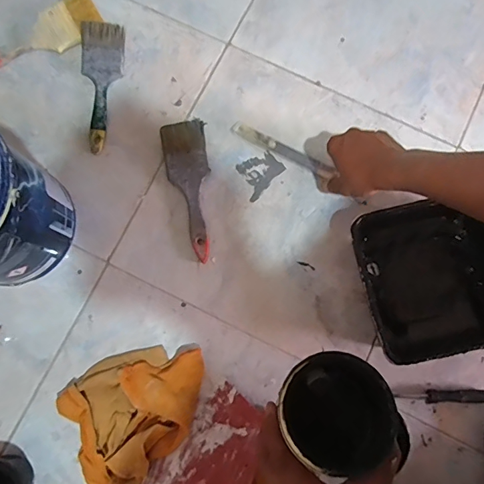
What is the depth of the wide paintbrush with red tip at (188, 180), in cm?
63.4
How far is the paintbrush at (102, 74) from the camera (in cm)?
66.2
